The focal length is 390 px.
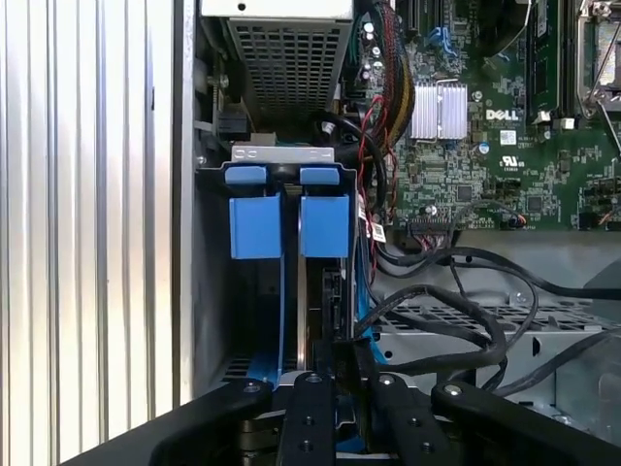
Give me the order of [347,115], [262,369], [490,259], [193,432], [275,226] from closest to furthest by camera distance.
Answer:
[193,432] < [275,226] < [262,369] < [347,115] < [490,259]

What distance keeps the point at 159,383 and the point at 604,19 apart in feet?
1.544

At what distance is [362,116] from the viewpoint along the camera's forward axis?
28.5cm

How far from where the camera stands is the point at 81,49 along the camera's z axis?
309mm

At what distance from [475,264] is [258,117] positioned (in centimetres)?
21.4

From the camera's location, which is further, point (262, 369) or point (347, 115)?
point (347, 115)

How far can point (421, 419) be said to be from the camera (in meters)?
0.088

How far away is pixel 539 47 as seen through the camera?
0.302m

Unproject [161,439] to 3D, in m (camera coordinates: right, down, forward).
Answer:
(-0.032, 0.044, 0.083)

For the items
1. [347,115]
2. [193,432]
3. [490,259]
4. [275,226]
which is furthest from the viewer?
[490,259]

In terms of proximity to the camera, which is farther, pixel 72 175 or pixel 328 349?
pixel 72 175

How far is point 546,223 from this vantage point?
319mm

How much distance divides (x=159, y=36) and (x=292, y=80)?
0.549 feet

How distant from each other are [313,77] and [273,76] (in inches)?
0.89

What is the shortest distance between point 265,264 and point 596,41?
1.086 ft

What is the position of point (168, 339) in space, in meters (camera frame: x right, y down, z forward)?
(-0.114, 0.081, 0.308)

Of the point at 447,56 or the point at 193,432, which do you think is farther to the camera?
the point at 447,56

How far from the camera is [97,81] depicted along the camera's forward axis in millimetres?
310

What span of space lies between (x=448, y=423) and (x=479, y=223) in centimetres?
24.8

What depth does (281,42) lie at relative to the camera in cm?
17.4

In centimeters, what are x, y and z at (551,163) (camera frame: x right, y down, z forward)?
(20.2, -6.2, 31.8)

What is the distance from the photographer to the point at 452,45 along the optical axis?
0.310 metres

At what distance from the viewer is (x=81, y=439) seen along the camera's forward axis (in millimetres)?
300
